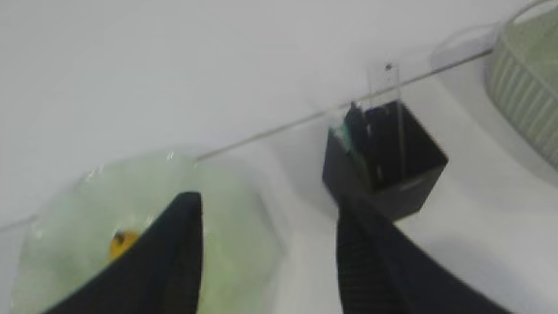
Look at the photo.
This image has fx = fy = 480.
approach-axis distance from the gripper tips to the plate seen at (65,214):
27.1 cm
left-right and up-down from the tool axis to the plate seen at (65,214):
left 18.2 cm, then down 18.3 cm
